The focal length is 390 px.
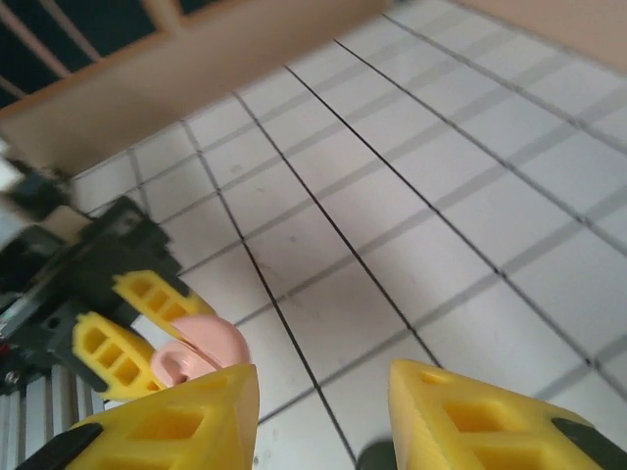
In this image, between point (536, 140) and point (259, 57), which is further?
point (259, 57)

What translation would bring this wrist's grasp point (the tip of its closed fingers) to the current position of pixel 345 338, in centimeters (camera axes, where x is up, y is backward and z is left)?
(-5.9, -27.2, -2.8)

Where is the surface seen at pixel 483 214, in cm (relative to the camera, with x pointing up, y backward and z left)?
(2.5, -40.4, -17.8)

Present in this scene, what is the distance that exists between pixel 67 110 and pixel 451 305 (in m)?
0.657

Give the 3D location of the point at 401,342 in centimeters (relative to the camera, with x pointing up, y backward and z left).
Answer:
(-9.3, -35.0, -8.0)

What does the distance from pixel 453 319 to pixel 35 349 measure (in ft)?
1.020

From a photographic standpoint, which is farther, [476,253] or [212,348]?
[476,253]

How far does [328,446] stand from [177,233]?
31.7cm

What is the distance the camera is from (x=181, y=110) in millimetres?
684

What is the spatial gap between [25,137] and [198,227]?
15.06 inches

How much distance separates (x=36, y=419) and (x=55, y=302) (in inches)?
11.32

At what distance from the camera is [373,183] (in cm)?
46.7

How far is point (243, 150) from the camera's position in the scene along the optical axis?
22.24 inches

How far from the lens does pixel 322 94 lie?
0.597 metres

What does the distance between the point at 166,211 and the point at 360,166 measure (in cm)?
27.0

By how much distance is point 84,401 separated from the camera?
395 millimetres

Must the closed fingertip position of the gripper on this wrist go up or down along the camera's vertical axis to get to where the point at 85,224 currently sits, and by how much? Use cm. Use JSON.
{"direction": "up", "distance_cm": 4.3}

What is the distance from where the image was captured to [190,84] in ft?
2.255

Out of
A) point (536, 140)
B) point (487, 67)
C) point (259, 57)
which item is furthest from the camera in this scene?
point (259, 57)

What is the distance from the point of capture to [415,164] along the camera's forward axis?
0.468 m

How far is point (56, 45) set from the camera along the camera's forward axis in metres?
0.570

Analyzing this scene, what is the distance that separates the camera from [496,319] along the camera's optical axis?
0.340 m

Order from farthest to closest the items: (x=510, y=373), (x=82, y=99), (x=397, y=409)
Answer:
(x=82, y=99), (x=510, y=373), (x=397, y=409)

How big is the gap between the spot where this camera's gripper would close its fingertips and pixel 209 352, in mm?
94

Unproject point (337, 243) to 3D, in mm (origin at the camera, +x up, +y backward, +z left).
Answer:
(-5, -429, -27)

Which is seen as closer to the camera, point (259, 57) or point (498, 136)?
point (498, 136)

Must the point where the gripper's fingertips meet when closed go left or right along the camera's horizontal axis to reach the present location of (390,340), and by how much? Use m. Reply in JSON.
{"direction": "right", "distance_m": 0.068}
